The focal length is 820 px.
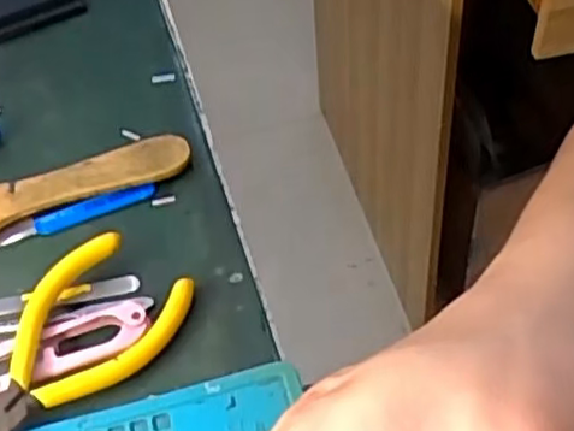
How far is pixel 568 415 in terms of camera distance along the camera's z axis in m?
0.184

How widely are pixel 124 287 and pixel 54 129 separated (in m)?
0.112

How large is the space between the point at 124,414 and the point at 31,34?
0.251 metres

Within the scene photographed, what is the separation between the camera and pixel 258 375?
0.289 metres

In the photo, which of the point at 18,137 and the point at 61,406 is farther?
the point at 18,137

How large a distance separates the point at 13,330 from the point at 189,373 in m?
0.075

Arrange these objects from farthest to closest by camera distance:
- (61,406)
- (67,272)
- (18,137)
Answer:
(18,137) > (67,272) > (61,406)

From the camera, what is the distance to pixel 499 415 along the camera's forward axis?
0.597 ft

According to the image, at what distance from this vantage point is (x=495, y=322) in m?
0.211

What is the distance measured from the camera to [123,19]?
0.462 metres

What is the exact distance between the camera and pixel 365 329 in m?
1.218

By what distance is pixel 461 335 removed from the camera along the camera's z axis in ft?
0.676

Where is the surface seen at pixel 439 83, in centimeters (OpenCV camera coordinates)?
(16.9, -14.5, 92.4)

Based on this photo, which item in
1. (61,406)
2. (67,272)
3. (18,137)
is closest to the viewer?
(61,406)

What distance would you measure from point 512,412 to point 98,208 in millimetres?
225

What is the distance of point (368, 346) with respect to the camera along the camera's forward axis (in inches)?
47.18

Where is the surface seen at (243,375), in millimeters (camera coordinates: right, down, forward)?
(-16, 57, 290)

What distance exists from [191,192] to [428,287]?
801 mm

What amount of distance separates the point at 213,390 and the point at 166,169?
4.45 inches

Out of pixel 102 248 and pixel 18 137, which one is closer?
pixel 102 248

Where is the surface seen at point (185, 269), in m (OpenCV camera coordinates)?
(-0.041, 0.022, 0.332)

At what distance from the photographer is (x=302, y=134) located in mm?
1491
